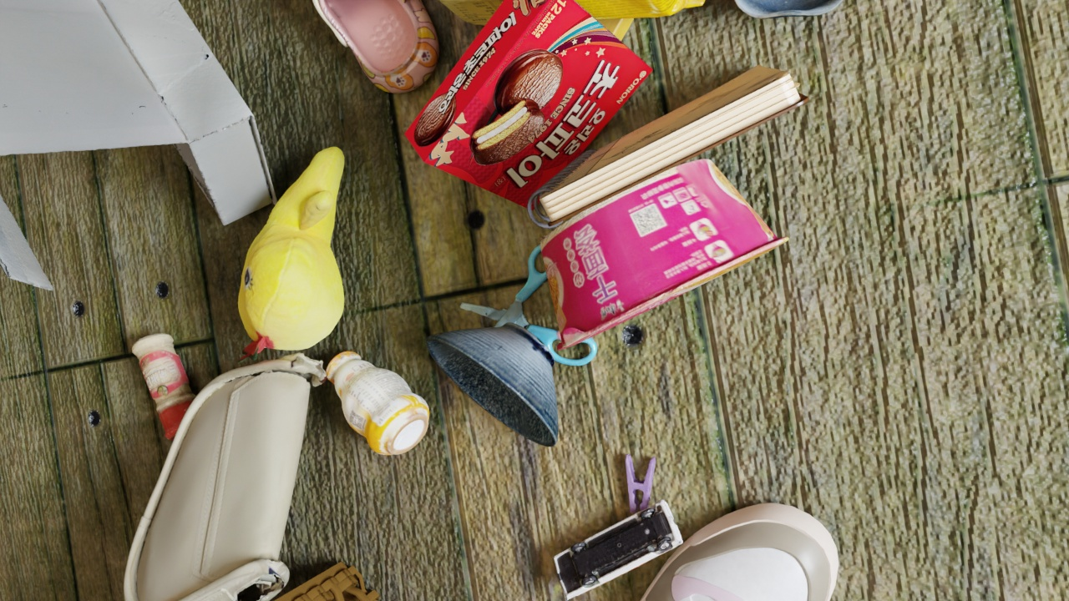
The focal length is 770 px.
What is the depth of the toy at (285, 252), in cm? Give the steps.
Edge pixels: (317, 152), (317, 343)
True size parallel to the image plane: about 17.6 cm
Size in pixels = 343 - 152 = 191 px
Distance = focal length * true size / size in pixels = 770 * 17.6 / 191 = 71.0 cm
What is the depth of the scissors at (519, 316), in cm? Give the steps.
Edge pixels: (527, 262), (596, 353)
True size parallel to the image plane: about 10.0 cm
Size in pixels = sqrt((596 - 527)^2 + (353 - 262)^2) = 114 px
Distance = focal length * true size / size in pixels = 770 * 10.0 / 114 = 67.5 cm
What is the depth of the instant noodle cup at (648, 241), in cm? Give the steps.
Edge pixels: (562, 347), (786, 237)
True size parallel to the image plane: about 17.9 cm
Size in pixels = sqrt((786 - 562)^2 + (347 - 237)^2) = 250 px
Distance = focal length * true size / size in pixels = 770 * 17.9 / 250 = 55.1 cm
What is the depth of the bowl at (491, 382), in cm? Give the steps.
Edge pixels: (432, 335), (554, 445)
True size parallel to the image plane: about 13.6 cm
Size in pixels = sqrt((554 - 432)^2 + (445 - 335)^2) = 164 px
Distance = focal length * true size / size in pixels = 770 * 13.6 / 164 = 63.9 cm
